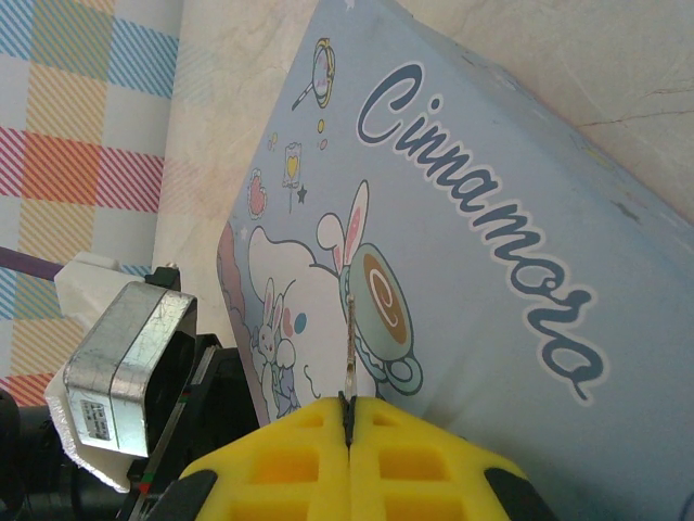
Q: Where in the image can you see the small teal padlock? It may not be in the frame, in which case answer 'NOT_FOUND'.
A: NOT_FOUND
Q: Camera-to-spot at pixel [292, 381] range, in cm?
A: 13.5 cm
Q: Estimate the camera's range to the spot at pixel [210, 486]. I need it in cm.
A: 6.0 cm
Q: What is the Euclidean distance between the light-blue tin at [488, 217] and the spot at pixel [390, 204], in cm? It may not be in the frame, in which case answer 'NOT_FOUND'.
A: 2.7 cm
